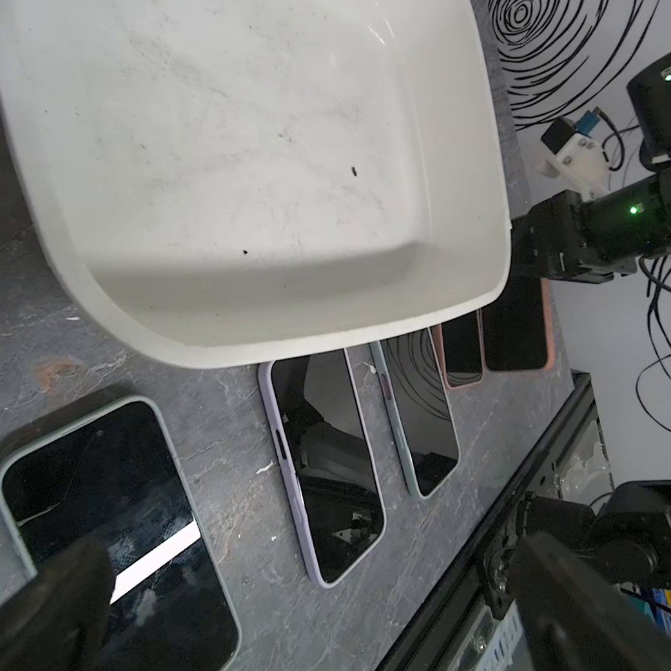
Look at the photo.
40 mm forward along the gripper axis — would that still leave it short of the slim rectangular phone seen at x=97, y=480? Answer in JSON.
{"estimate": true}

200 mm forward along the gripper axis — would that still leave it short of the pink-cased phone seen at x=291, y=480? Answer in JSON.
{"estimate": false}

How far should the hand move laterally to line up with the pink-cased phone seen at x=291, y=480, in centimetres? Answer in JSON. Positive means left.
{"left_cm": 1.2}

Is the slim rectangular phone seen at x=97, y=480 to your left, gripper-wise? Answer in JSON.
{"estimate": true}

